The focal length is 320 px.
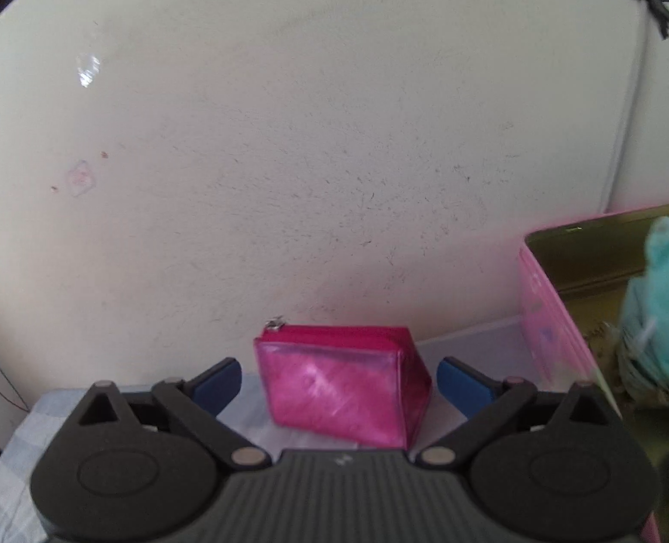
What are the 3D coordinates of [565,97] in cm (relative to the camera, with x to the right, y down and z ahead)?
(14.7, -11.6, 14.4)

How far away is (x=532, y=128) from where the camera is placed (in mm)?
159

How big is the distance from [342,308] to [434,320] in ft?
0.227

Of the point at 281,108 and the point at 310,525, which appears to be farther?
the point at 281,108

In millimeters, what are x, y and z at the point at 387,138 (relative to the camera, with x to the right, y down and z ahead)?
(30, -77, 173)

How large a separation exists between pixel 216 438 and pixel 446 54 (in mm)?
204

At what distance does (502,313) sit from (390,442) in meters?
0.133

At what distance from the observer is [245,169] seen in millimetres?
186

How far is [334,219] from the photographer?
0.199 metres

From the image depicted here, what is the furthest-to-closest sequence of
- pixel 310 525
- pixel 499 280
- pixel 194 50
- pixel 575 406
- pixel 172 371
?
pixel 172 371
pixel 499 280
pixel 194 50
pixel 575 406
pixel 310 525

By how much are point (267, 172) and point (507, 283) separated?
18.1 centimetres

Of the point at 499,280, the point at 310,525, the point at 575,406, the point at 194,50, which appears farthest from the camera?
the point at 499,280

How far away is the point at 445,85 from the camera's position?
6.07 inches

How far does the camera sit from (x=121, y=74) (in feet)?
0.501

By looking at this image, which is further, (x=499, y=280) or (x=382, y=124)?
(x=499, y=280)

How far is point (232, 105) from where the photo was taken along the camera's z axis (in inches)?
6.58

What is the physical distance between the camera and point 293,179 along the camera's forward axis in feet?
0.617

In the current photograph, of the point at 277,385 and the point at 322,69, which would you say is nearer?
the point at 322,69

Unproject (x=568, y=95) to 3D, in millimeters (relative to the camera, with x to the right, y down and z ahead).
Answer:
(150, -118, 143)

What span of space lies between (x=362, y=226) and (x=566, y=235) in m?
0.135

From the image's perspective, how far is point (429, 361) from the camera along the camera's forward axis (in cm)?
20.3

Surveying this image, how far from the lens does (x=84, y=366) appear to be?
299 mm

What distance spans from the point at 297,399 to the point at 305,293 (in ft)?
0.255
